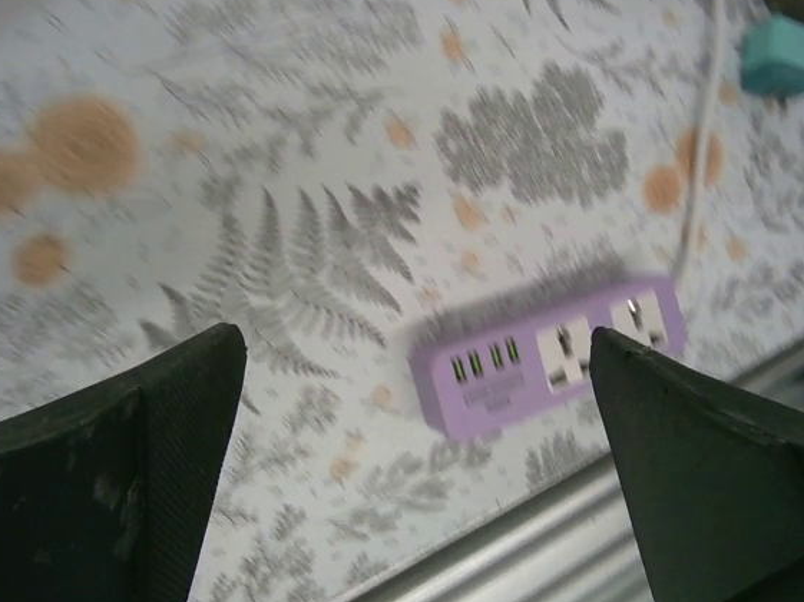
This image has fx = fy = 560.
> Suppose a toy car drives from the blue USB block near <780, 46> straight to the photo's right side. Does it have to cross the middle of the photo?
No.
> Which appears later when sweeping across the photo from left to right, the blue USB block near <780, 46> or the purple socket block near <512, 393>?
The blue USB block.
> If this photo were turned upside down, which would then appear higher in it: the blue USB block near <780, 46> or the purple socket block near <512, 393>?
The purple socket block.
